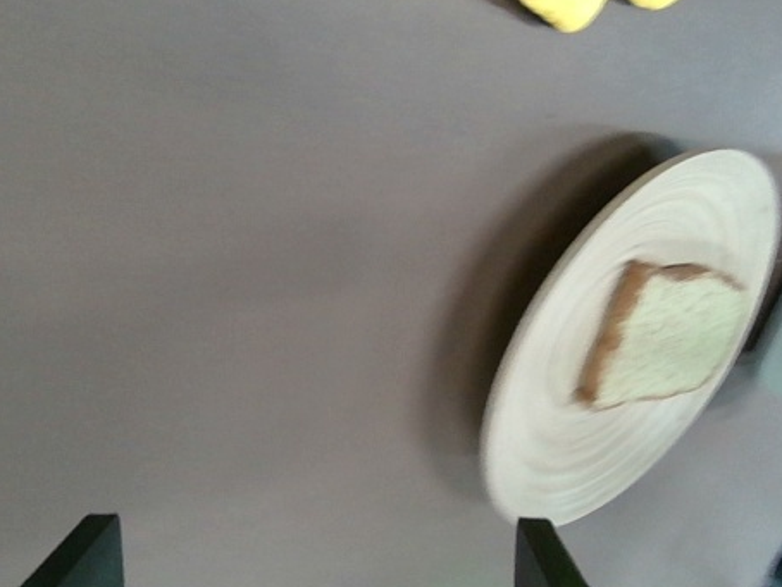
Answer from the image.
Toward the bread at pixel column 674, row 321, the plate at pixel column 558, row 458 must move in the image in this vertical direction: up.
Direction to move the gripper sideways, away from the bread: left.
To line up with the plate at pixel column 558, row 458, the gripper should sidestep right.
